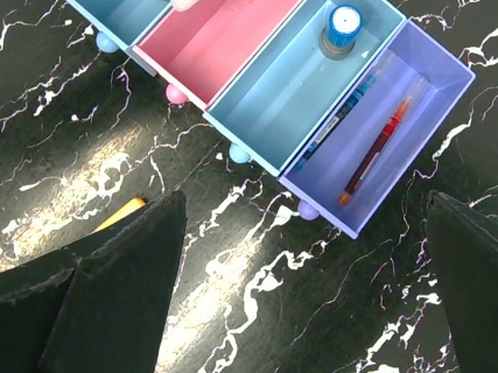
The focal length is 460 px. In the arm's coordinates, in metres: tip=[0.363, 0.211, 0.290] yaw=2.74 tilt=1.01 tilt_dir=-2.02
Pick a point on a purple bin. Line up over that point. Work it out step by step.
Purple bin: pixel (320, 182)
Going straight down, the gripper lands at: (282, 205)
Offset right in the picture ≈ 0.034 m
Offset up in the picture ≈ 0.022 m
Picture right, in the arm's axes = (cos(yaw), sin(yaw)) = (cos(2.74), sin(2.74)) = (-0.920, 0.391)
Picture up, in the arm's axes = (-sin(yaw), cos(yaw)) = (-0.391, -0.920)
Move = offset right * picture right + offset up * picture up = 0.034 * (-0.920, 0.391) + 0.022 * (-0.391, -0.920) = (-0.040, -0.007) m
Target = tip + move = (0.363, 0.211) + (-0.040, -0.007) = (0.323, 0.204) m
Distance to move = sqrt((-0.040)^2 + (-0.007)^2) = 0.041 m
Already lined up (within 0.02 m)? 0.041 >= 0.02, so no
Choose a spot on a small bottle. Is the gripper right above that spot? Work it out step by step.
Small bottle: pixel (341, 33)
Going straight down, the gripper lands at: (282, 205)
Offset right in the picture ≈ 0.046 m
Offset up in the picture ≈ 0.140 m
Picture right, in the arm's axes = (cos(yaw), sin(yaw)) = (cos(2.74), sin(2.74)) = (-0.920, 0.391)
Picture up, in the arm's axes = (-sin(yaw), cos(yaw)) = (-0.391, -0.920)
Move = offset right * picture right + offset up * picture up = 0.046 * (-0.920, 0.391) + 0.140 * (-0.391, -0.920) = (-0.097, -0.111) m
Target = tip + move = (0.363, 0.211) + (-0.097, -0.111) = (0.266, 0.100) m
Distance to move = sqrt((-0.097)^2 + (-0.111)^2) = 0.147 m
Lined up (within 0.02 m)? 0.147 >= 0.02, so no
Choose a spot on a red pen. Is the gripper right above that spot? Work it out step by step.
Red pen: pixel (418, 86)
Going straight down, the gripper lands at: (282, 205)
Offset right in the picture ≈ 0.128 m
Offset up in the picture ≈ 0.112 m
Picture right, in the arm's axes = (cos(yaw), sin(yaw)) = (cos(2.74), sin(2.74)) = (-0.920, 0.391)
Picture up, in the arm's axes = (-sin(yaw), cos(yaw)) = (-0.391, -0.920)
Move = offset right * picture right + offset up * picture up = 0.128 * (-0.920, 0.391) + 0.112 * (-0.391, -0.920) = (-0.162, -0.053) m
Target = tip + move = (0.363, 0.211) + (-0.162, -0.053) = (0.201, 0.158) m
Distance to move = sqrt((-0.162)^2 + (-0.053)^2) = 0.170 m
Lined up (within 0.02 m)? 0.170 >= 0.02, so no
